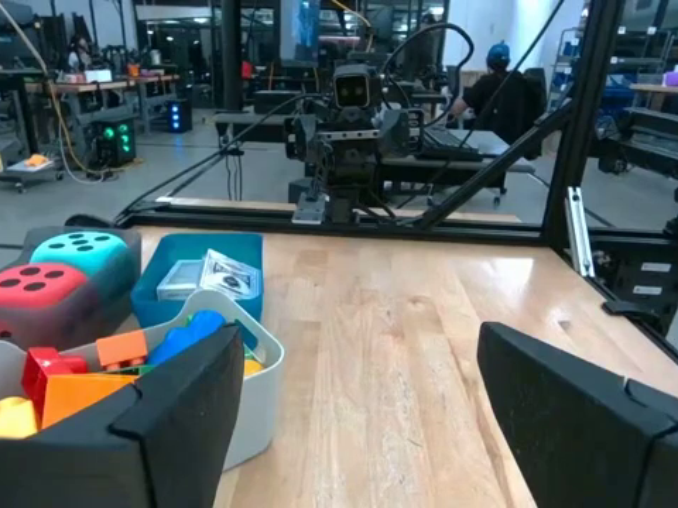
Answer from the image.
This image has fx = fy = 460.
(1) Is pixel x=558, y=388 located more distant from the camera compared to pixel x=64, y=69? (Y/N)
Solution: N
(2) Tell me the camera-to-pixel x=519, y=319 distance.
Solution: roughly 0.560 m
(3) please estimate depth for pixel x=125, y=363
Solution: roughly 0.321 m
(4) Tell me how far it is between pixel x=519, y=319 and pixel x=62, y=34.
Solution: roughly 4.108 m
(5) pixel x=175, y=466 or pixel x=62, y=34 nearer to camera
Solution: pixel x=175, y=466
